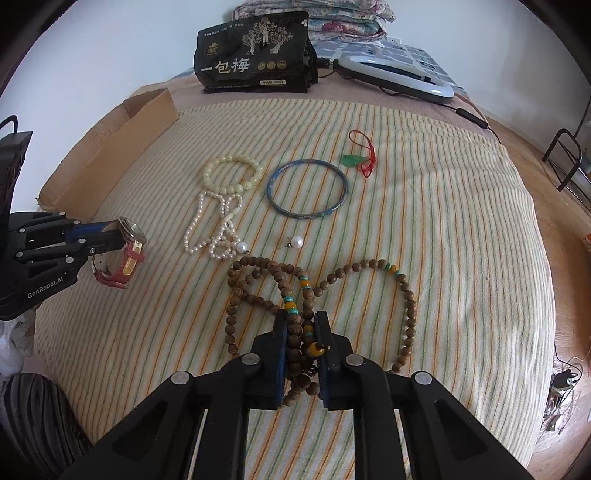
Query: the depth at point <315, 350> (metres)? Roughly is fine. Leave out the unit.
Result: 0.09
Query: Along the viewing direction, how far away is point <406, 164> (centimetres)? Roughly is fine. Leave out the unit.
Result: 20
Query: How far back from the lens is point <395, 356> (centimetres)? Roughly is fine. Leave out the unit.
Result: 13
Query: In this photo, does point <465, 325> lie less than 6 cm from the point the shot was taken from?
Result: No.
